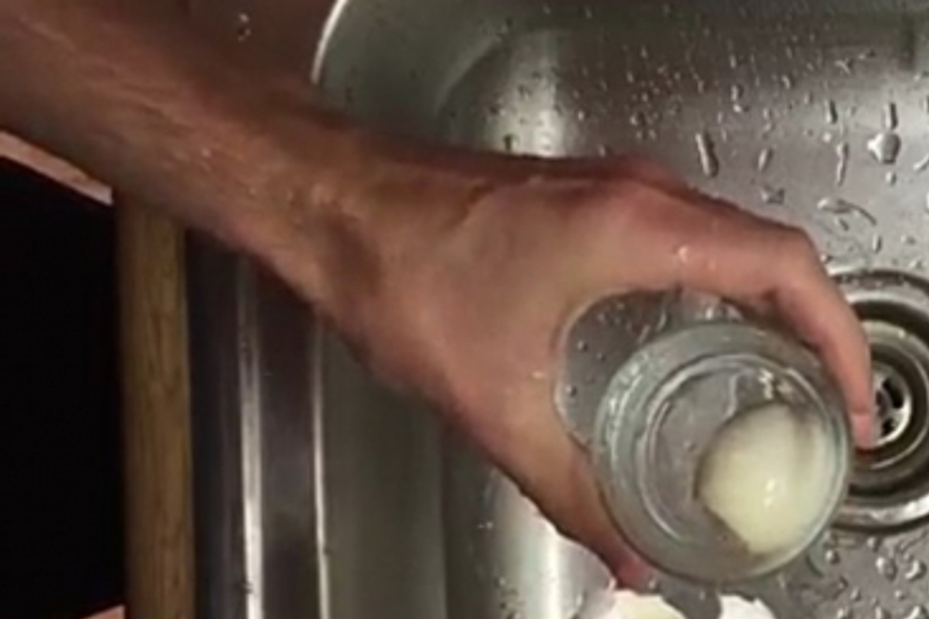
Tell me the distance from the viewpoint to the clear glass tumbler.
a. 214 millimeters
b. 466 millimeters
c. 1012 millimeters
c
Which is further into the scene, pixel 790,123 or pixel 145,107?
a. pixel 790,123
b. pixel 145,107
a
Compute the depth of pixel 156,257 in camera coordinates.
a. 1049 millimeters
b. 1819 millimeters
a
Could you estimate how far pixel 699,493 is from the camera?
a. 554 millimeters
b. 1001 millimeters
b
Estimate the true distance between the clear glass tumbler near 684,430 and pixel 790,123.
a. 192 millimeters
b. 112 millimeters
a
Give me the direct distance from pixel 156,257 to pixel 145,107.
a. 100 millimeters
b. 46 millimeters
a
